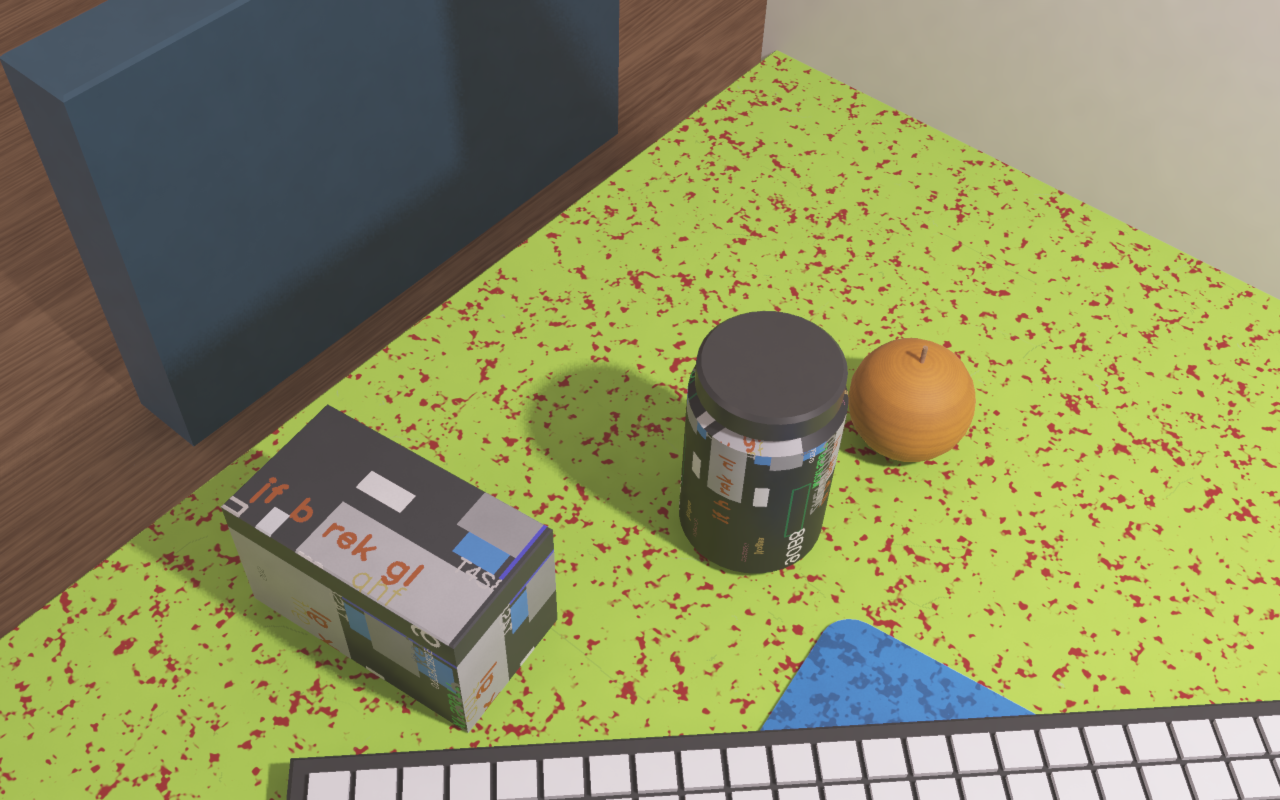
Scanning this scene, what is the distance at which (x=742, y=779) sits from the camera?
55.3cm

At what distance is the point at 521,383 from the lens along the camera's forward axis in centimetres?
71.2

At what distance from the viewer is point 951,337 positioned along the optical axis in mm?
740

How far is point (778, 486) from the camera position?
1.904 feet

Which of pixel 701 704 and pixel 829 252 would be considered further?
pixel 829 252

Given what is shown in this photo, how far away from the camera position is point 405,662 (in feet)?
1.87

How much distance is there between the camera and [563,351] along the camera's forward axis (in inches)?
28.63

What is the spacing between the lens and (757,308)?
2.463ft

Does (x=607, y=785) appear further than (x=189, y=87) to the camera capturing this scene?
No

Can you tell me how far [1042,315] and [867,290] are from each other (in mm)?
97

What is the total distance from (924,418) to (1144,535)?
0.410ft

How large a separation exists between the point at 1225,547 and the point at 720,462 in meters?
0.26

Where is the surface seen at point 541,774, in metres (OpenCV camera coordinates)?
(-0.040, 0.154, 0.556)

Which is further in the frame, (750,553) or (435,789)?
(750,553)

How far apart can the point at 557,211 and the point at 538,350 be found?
3.792ft

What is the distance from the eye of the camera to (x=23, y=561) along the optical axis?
1.48 meters

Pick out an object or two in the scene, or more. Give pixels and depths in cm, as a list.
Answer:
- jar (761, 440): 56.3 cm

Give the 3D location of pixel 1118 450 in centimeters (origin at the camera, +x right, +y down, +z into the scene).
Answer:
(24.5, 2.6, 69.2)
